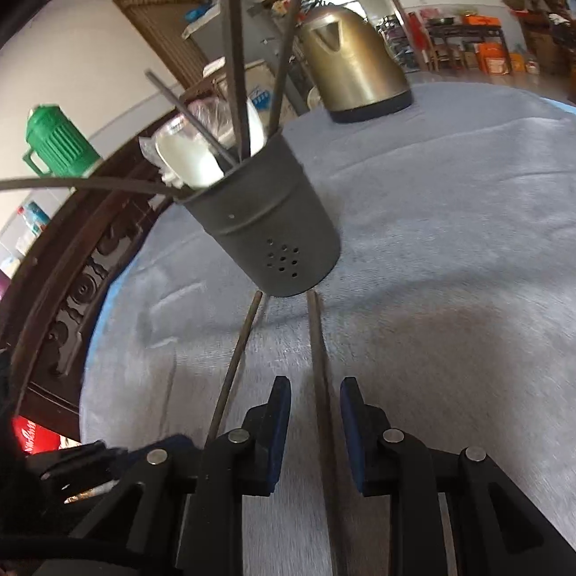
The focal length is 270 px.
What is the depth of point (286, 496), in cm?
12.2
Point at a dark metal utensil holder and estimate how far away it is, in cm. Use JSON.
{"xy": [265, 215], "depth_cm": 14.5}
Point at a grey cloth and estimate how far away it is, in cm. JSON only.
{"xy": [491, 294], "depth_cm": 13.1}
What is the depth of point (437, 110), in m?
0.28
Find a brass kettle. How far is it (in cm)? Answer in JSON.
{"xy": [361, 83], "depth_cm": 29.0}
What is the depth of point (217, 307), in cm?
23.0
